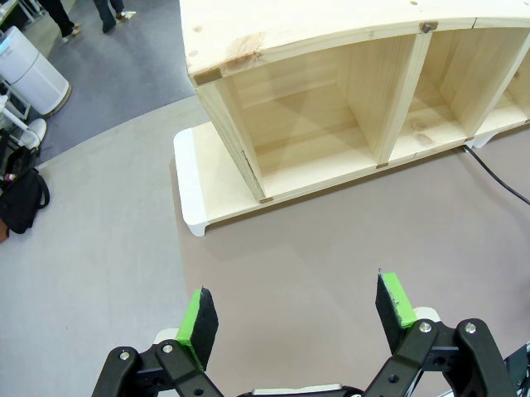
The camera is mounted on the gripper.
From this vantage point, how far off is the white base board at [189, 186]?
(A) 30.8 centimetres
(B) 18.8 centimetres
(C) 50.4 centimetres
(C)

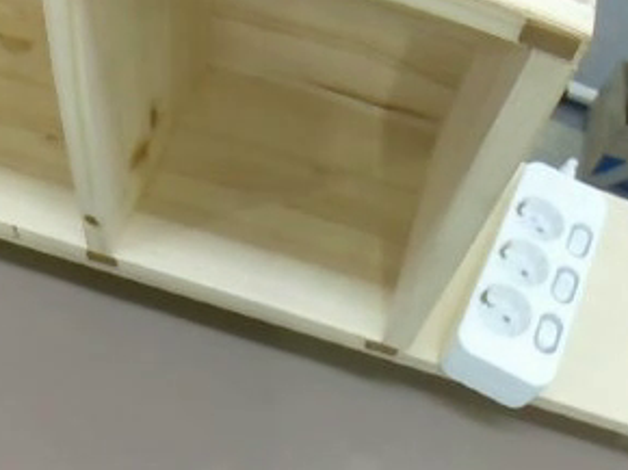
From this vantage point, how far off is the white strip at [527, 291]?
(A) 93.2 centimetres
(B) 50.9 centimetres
(B)

